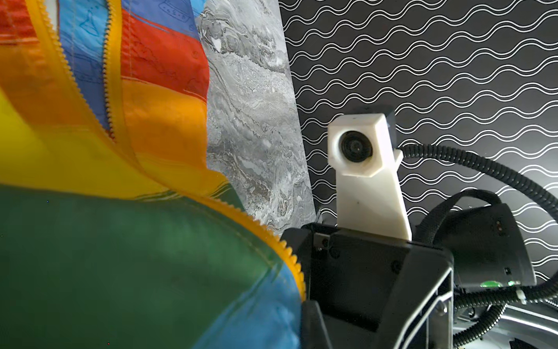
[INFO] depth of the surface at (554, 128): 43.8 cm
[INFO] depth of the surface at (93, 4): 16.8 cm
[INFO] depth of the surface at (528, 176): 48.1 cm
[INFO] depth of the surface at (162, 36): 20.8 cm
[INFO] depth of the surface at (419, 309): 10.9 cm
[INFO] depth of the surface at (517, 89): 44.5 cm
